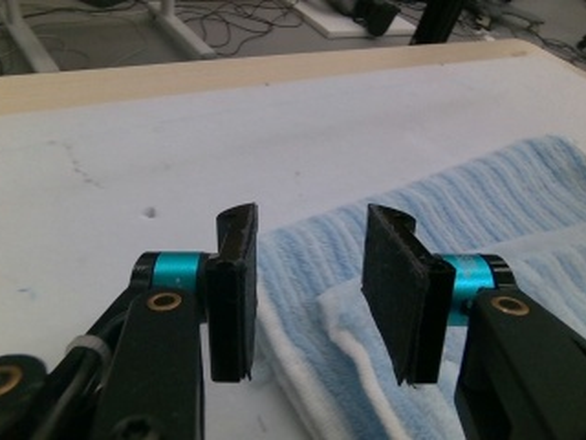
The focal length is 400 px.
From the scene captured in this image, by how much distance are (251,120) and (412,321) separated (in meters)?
0.198

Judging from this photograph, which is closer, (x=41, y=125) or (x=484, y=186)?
(x=41, y=125)

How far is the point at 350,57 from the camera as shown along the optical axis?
0.358 meters

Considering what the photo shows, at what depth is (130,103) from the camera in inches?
9.15

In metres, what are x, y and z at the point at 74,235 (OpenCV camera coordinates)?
(-0.092, 0.007, 0.162)

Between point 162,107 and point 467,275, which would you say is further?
point 162,107

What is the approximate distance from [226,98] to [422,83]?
184 millimetres

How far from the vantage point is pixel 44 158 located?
0.187 metres

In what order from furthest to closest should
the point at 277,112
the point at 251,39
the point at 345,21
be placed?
the point at 345,21, the point at 251,39, the point at 277,112

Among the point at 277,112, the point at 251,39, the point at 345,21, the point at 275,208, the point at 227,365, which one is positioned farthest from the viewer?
the point at 345,21

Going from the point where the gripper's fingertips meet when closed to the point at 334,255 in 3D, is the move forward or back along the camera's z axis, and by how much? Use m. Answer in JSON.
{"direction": "forward", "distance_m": 0.065}

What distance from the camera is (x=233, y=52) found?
1717mm

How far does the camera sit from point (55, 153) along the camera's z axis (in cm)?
19.1

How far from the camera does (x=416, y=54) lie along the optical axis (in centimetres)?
40.8

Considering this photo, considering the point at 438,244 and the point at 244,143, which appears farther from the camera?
the point at 244,143

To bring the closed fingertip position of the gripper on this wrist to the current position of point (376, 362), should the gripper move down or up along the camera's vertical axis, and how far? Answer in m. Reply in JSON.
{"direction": "down", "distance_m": 0.042}

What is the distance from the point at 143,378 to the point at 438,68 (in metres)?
0.404

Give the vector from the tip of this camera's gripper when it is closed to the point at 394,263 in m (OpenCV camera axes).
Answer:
(0.018, 0.002, -0.026)

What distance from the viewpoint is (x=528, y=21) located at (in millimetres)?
3070

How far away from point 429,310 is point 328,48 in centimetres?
212.7

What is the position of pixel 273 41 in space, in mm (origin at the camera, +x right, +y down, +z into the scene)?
(-94, -853, 1892)

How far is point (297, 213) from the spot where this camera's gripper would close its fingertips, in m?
0.089

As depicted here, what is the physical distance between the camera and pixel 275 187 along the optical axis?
0.213m

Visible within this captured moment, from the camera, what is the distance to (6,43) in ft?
4.445

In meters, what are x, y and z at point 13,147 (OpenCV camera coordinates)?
(-0.137, -0.036, 0.187)

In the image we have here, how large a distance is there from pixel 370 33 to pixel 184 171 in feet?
7.369

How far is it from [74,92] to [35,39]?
1475 millimetres
